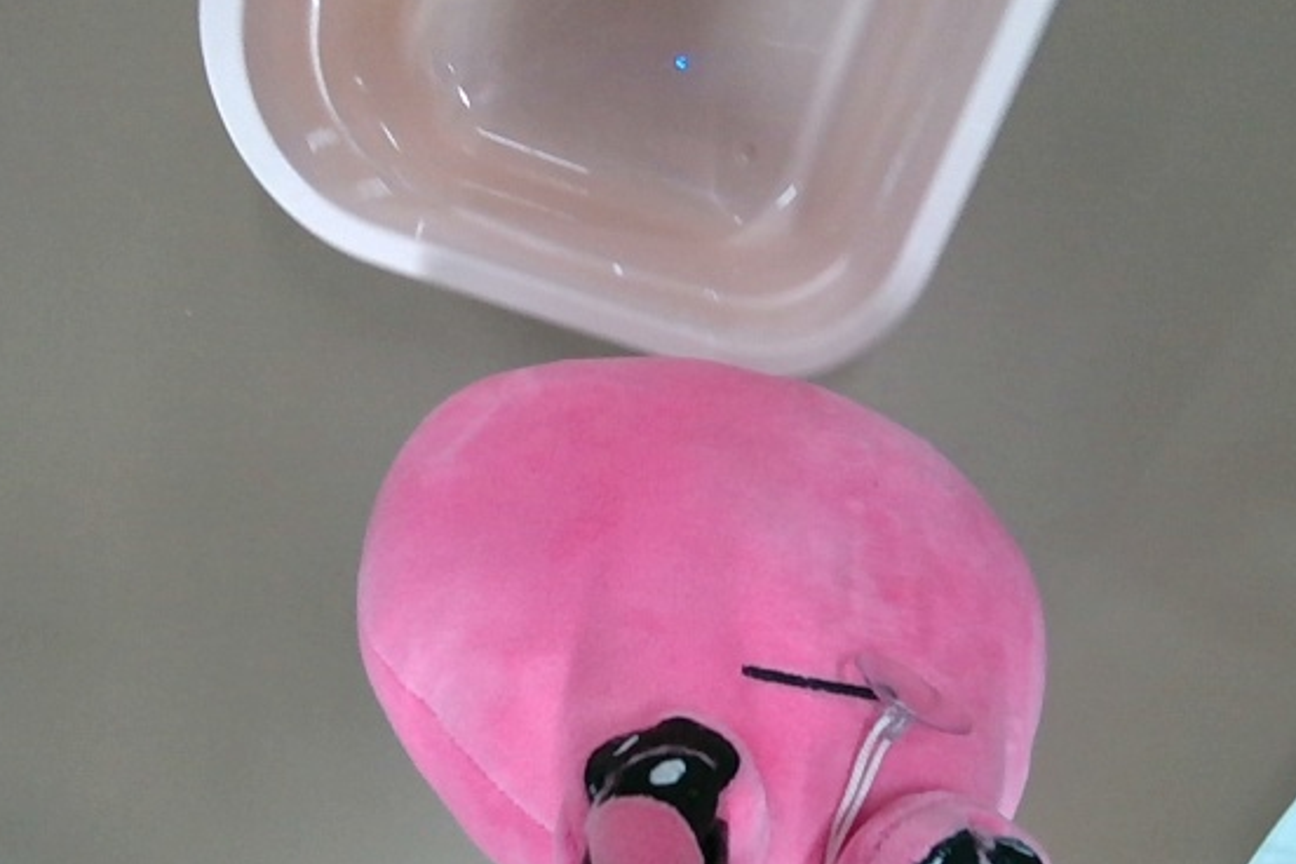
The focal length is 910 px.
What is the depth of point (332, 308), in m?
0.444
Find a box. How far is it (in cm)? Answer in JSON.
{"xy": [623, 163], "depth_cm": 40.8}
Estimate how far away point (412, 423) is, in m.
0.472
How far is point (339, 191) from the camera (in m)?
0.288
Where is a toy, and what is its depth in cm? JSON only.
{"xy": [693, 609], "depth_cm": 18.2}
